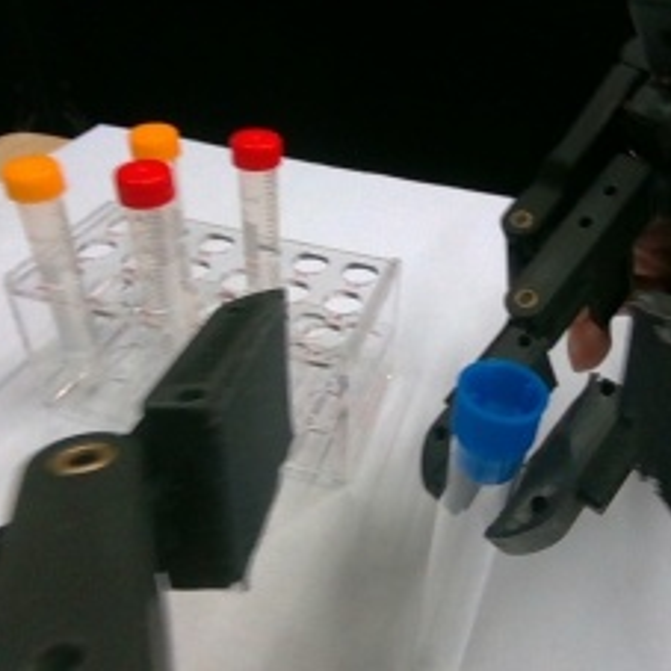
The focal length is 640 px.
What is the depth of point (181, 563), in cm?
7.8
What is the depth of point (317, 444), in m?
0.291
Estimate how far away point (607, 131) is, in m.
0.163
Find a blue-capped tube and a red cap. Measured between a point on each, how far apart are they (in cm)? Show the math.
Blue-capped tube: at (501, 388), depth ≈ 11.9 cm
Red cap: at (143, 175), depth ≈ 23.2 cm
Gap in the image plane ≈ 12.9 cm
Depth gap = 23.2 − 11.9 = 11.3 cm
Straight-line distance = √(gap in the image plane² + depth gap²) = √(12.9² + 11.3²) = 17.1 cm
